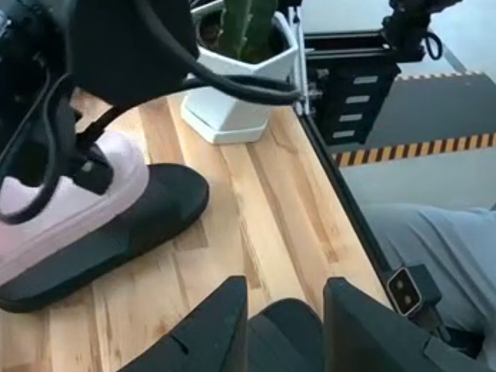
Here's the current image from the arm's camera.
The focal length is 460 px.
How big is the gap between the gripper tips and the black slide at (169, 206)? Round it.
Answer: 42 cm
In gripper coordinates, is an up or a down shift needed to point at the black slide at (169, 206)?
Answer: down
